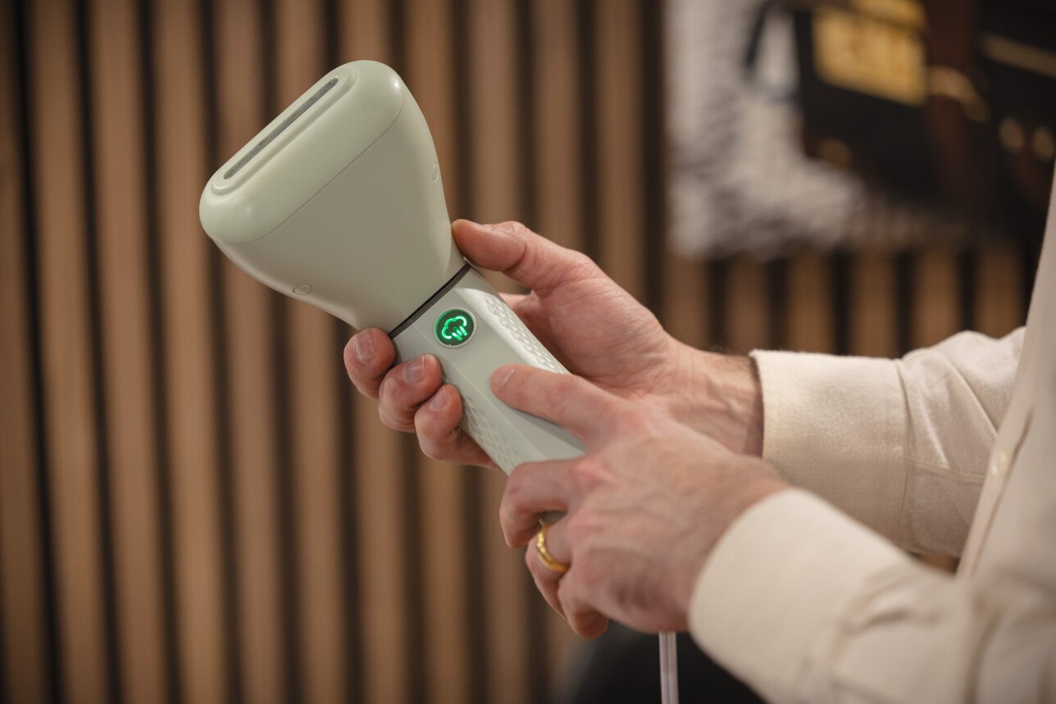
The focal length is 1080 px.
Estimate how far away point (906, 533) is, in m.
0.55
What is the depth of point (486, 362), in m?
0.46
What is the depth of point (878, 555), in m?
0.34
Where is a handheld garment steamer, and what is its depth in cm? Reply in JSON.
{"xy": [376, 245], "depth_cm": 45.0}
